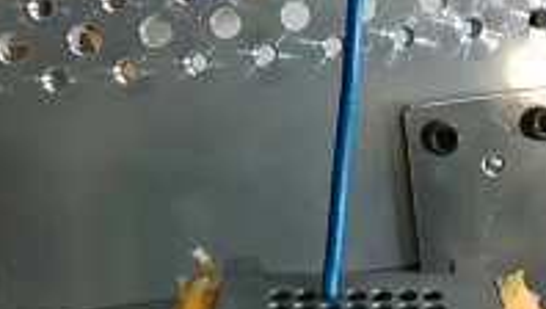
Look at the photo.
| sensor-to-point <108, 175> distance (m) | 0.25 |
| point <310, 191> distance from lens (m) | 0.25 |
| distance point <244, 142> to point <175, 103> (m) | 0.02 |
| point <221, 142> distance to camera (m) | 0.24 |
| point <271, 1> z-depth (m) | 0.24 |
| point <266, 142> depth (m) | 0.24 |
